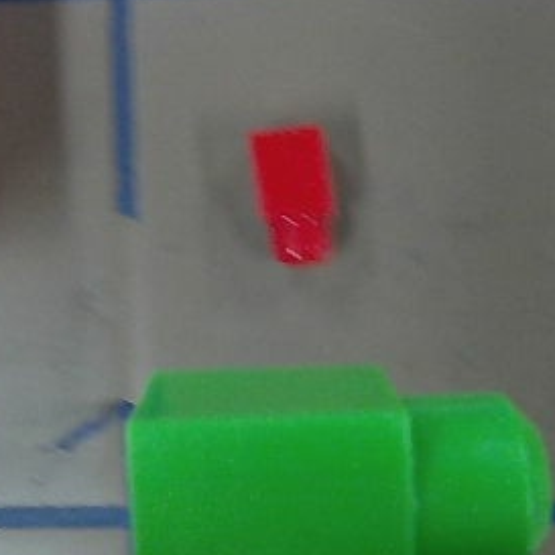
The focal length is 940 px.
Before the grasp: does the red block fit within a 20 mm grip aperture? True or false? false
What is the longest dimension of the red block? ~58 mm
